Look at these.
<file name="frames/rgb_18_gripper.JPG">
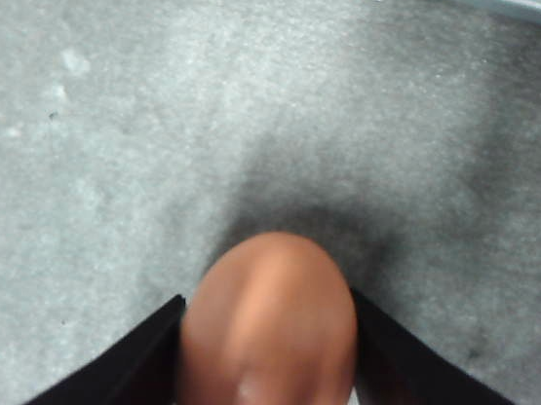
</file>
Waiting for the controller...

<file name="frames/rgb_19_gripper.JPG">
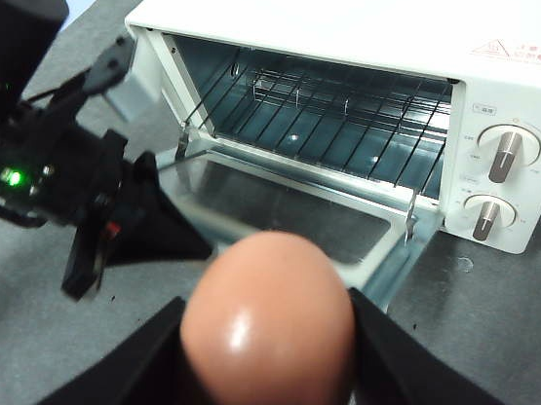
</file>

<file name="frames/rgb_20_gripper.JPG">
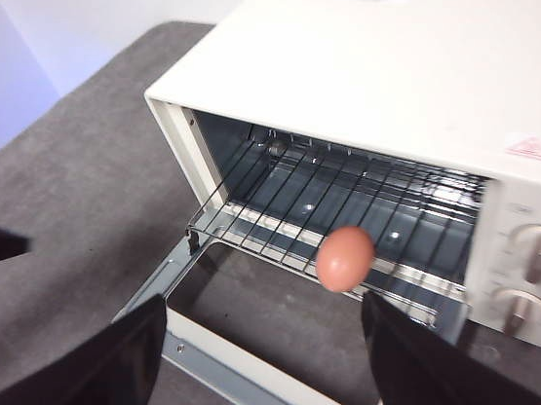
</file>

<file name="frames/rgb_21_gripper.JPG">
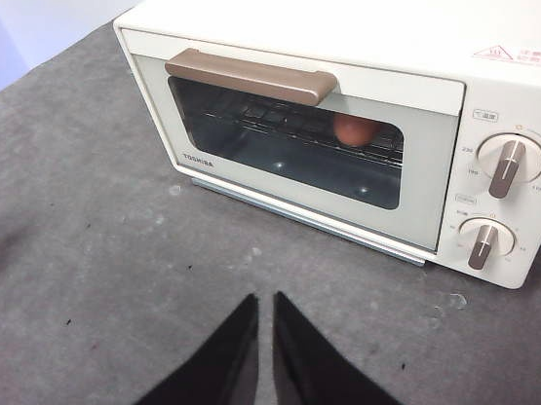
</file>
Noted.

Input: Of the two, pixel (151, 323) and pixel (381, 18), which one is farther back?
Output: Pixel (151, 323).
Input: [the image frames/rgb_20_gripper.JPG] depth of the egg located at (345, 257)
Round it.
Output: ~36 cm.
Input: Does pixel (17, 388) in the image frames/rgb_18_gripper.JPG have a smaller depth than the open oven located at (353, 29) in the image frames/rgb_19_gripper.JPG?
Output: Yes.
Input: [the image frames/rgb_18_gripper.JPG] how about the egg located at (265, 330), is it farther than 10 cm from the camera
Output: No.
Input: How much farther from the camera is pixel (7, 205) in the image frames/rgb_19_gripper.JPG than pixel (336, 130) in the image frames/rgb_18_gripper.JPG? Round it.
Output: 12 cm.
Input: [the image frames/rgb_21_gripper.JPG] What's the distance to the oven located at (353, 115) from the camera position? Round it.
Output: ~31 cm.
